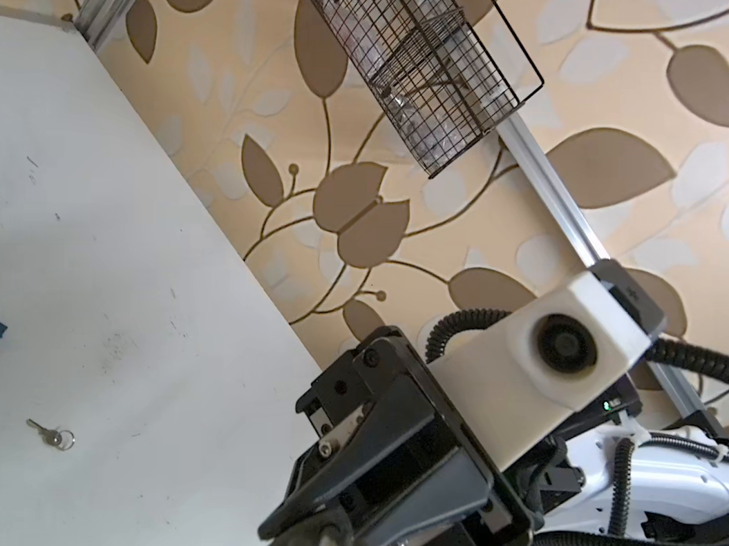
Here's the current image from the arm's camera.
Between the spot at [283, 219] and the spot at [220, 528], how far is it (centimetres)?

Close to 45.1 cm.

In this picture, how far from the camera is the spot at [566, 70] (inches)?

The camera is 23.9 in from the spot at [566, 70].

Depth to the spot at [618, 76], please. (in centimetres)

About 59.7 cm from the camera.

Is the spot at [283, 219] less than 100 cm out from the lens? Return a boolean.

True

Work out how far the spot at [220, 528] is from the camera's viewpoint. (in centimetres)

I'd say 43.0 cm.

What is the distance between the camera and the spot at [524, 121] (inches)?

It's roughly 24.9 in from the lens.

